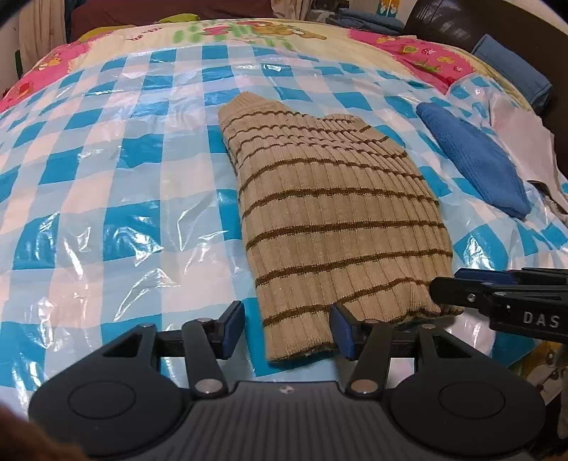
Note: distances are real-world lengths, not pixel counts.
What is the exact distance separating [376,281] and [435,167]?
264 millimetres

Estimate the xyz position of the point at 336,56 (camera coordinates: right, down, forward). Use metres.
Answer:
(0.138, -0.525, 0.586)

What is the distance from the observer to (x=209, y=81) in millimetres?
375

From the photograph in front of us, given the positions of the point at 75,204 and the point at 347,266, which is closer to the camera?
the point at 347,266

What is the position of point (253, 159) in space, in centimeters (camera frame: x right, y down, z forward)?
(-2.6, -6.7, 19.8)

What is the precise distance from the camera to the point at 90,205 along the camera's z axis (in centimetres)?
20.2

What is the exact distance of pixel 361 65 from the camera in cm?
57.3

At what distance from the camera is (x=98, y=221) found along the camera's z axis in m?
0.197

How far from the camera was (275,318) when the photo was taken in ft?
0.487

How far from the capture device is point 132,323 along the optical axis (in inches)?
6.38

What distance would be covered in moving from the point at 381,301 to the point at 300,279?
0.179ft

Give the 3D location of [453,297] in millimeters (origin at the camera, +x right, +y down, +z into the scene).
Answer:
(110, 34, 147)

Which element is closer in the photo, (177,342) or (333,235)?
(177,342)

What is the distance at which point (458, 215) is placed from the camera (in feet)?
0.789

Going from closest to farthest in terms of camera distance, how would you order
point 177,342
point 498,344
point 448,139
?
point 177,342 → point 498,344 → point 448,139

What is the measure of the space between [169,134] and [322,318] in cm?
27.2

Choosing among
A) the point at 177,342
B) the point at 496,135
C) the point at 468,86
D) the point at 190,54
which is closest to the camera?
the point at 177,342

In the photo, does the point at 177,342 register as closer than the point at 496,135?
Yes

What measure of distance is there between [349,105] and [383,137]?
15.7 centimetres

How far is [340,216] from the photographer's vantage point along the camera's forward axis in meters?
0.181

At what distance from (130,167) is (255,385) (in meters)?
0.264

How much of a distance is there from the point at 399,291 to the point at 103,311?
213 mm

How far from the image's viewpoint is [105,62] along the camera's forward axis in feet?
1.193
